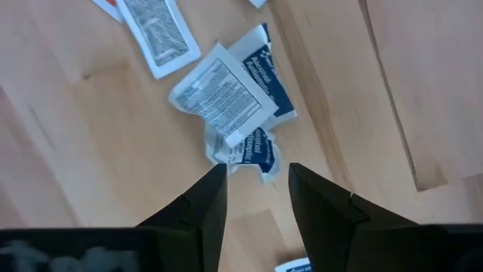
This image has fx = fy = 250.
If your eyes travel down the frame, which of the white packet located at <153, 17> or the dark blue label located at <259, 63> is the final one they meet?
the dark blue label
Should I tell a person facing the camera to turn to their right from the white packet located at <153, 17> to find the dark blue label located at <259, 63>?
no
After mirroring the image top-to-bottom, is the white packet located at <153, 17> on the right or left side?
left
